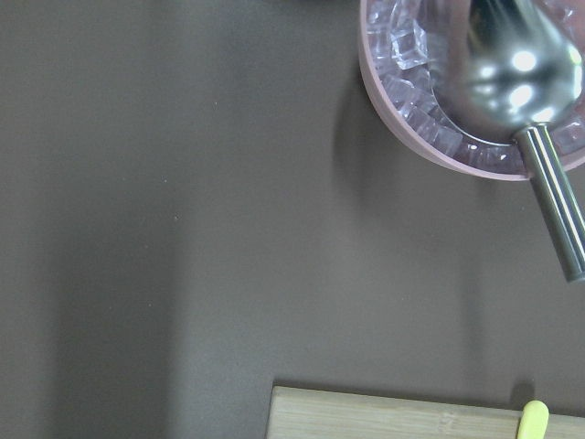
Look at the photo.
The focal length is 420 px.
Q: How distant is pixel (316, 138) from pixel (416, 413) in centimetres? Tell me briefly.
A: Somewhere around 24.5cm.
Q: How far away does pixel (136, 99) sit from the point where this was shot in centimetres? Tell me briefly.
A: About 33.5cm.
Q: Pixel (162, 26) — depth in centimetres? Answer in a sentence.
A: Its depth is about 33.7cm.
